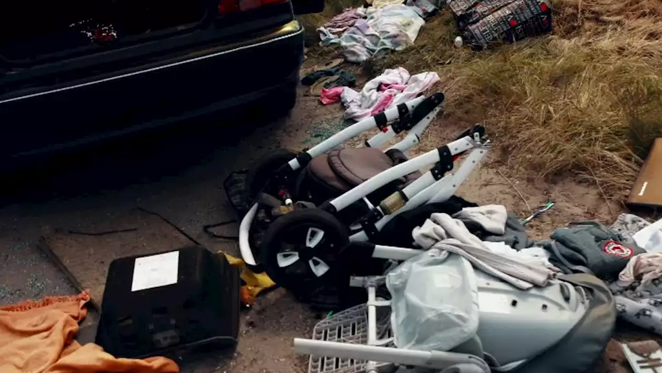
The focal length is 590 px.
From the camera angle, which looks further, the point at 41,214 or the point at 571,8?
the point at 571,8

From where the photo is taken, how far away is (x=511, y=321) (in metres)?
2.10

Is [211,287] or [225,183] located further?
[225,183]

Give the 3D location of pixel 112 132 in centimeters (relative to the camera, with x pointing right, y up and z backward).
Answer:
(-116, 29, -321)

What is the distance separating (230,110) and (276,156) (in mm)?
413

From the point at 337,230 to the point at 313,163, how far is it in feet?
1.77

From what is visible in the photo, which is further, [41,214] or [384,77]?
[384,77]

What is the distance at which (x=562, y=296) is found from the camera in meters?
2.21

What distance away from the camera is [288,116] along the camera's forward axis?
4.50 meters

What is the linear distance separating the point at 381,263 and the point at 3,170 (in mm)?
2050

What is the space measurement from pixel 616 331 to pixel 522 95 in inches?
78.5

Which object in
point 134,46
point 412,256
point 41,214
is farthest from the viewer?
point 41,214

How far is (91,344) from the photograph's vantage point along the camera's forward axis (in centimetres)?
251

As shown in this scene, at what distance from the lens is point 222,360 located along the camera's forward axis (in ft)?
8.22

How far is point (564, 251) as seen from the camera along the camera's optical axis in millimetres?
2574

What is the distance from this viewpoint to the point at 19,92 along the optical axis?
2939mm

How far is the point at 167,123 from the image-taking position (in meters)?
3.28

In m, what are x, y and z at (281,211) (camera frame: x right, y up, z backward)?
(-0.24, -0.13, -2.94)

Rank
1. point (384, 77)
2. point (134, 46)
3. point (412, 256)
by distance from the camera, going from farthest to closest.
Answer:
point (384, 77) → point (134, 46) → point (412, 256)

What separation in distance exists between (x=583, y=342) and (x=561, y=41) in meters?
3.28

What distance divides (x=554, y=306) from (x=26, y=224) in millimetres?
2970

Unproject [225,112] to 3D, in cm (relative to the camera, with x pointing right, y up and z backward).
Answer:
(-59, 42, -337)

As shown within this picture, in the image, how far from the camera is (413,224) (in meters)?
2.70
